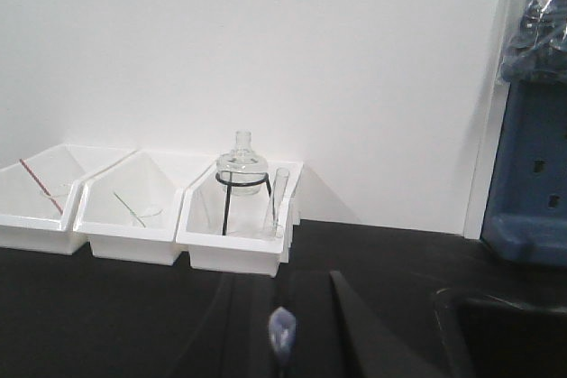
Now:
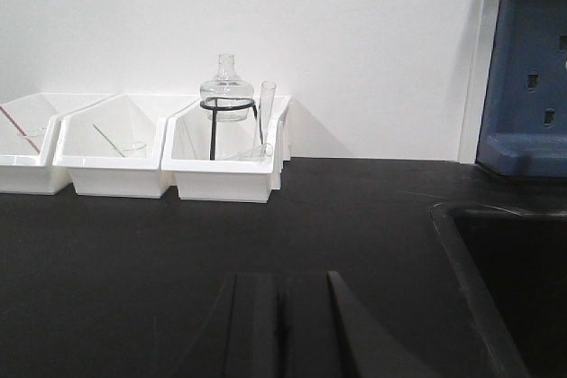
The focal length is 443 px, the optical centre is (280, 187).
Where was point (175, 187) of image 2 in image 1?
[187, 253]
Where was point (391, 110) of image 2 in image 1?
[400, 182]
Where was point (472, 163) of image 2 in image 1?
[477, 239]
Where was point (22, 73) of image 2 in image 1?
[47, 126]
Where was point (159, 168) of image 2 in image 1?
[173, 240]
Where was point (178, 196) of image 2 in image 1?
[190, 264]
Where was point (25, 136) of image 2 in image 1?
[49, 196]
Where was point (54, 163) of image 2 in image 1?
[74, 229]
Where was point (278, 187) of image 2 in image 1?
[286, 260]
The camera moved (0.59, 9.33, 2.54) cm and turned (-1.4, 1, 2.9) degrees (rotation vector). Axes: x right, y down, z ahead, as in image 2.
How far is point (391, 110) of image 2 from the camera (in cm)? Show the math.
Match in image 1: (400, 182)
Lens distortion: small
Without the rotation = (400, 182) rotated by (1.4, -1, -2.9) degrees = (391, 165)
Disparity in y = 165 − 110 = 55 px
Pixels from centre = 165 − 187 = -22 px
Depth = (focal length × move down − pixels from centre × move ahead) / disparity = (443 × 9.33 − (-22) × 2.54) / 55 = (4133.19 − (-55.88)) / 55 = 4189.07 / 55 = 76.2 cm
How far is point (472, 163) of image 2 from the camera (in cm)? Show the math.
Match in image 1: (477, 239)
Lens distortion: small
Without the rotation = (477, 239) rotated by (1.4, -1, -2.9) degrees = (469, 218)
Disparity in y = 218 − 163 = 55 px
Pixels from centre = 218 − 187 = 31 px
Depth = (focal length × move down − pixels from centre × move ahead) / disparity = (443 × 9.33 − 31 × 2.54) / 55 = (4133.19 − 78.74) / 55 = 4054.45 / 55 = 73.7 cm
